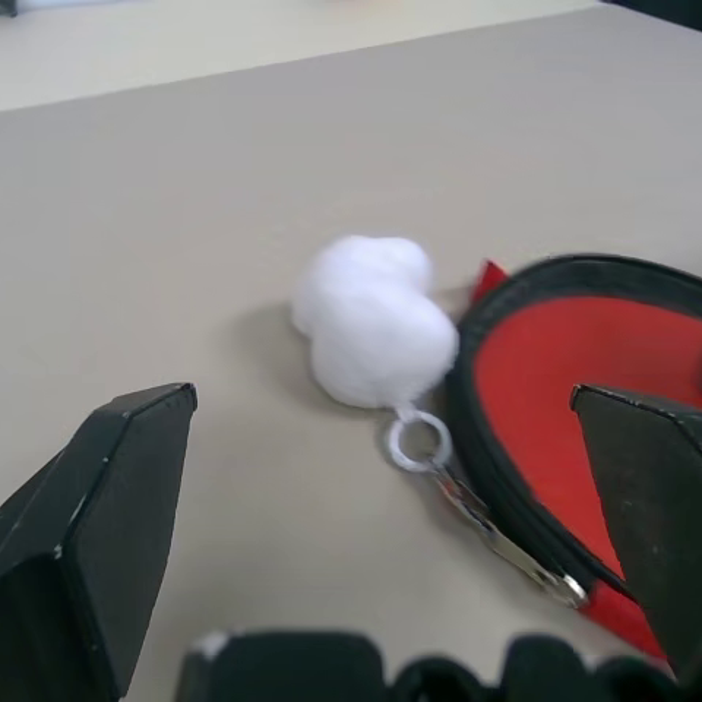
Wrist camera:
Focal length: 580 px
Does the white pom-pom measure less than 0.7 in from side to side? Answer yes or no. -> No
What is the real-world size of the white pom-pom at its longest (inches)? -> 2.5
